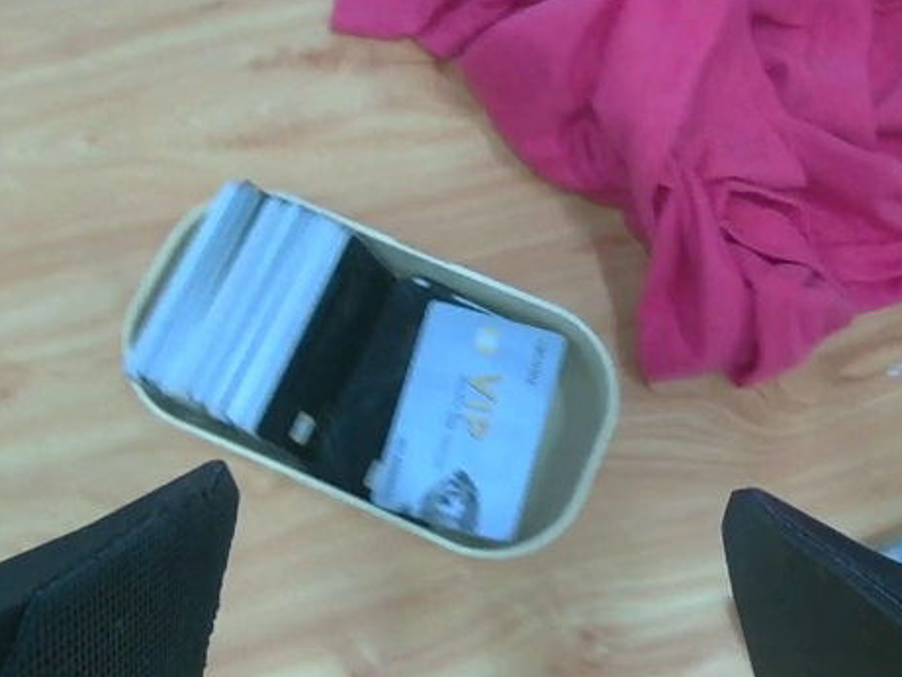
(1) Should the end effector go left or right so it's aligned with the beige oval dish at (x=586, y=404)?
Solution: right
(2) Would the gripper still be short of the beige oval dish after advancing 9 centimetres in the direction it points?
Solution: yes
